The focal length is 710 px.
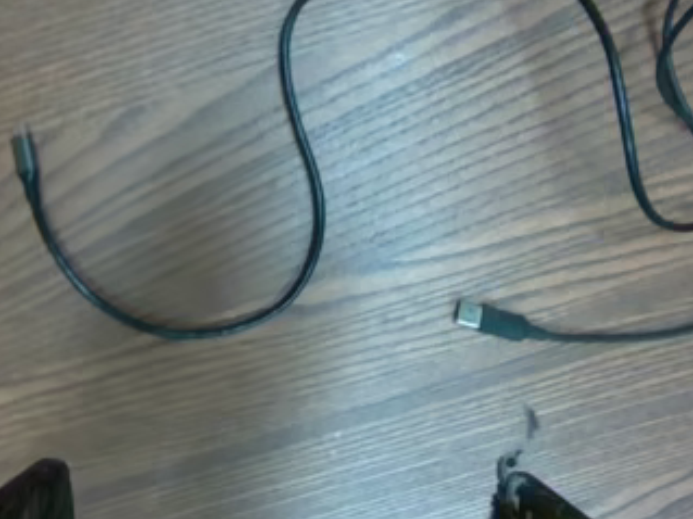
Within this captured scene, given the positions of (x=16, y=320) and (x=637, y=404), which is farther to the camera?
(x=637, y=404)

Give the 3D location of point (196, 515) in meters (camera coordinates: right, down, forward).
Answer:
(-0.084, 0.143, 0.390)

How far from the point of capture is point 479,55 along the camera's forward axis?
38.4 cm

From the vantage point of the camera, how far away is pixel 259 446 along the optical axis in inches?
15.36

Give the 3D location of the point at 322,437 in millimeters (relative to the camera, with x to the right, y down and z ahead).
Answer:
(-14, 99, 393)

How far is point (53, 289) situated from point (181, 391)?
0.293 feet

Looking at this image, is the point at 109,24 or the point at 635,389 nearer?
the point at 109,24

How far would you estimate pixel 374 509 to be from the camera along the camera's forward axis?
39.9 centimetres

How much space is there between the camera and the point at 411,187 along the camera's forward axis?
1.267 ft

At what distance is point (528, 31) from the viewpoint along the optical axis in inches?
15.17

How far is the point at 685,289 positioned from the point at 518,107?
0.138 meters

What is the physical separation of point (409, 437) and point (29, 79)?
28.4cm

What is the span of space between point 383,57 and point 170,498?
0.882 ft

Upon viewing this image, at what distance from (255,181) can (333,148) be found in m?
0.046

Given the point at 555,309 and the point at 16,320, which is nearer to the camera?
the point at 16,320

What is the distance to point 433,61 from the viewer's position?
382mm

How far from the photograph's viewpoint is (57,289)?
373 millimetres

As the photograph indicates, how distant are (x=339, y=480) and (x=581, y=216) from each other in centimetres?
19.8

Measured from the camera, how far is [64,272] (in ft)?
1.216

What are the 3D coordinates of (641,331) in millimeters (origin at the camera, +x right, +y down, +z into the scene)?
(163, 40, 405)

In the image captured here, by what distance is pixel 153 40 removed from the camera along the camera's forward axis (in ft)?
1.206
